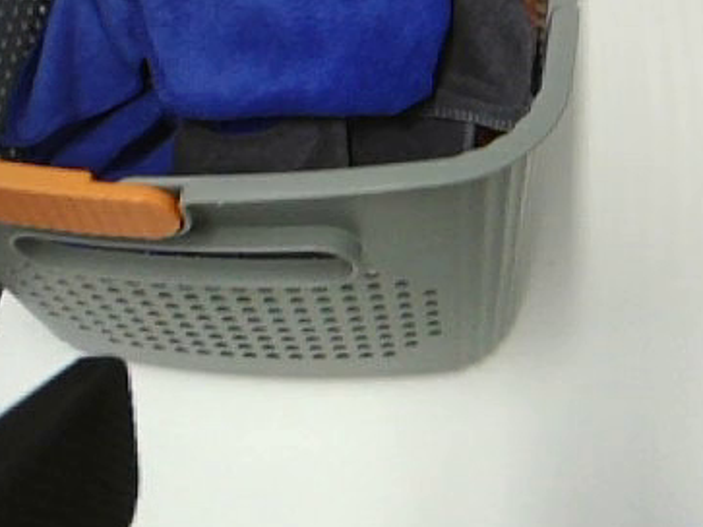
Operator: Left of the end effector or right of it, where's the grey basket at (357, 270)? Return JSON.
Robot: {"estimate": "left"}
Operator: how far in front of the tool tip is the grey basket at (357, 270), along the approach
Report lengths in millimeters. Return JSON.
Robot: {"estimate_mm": 194}
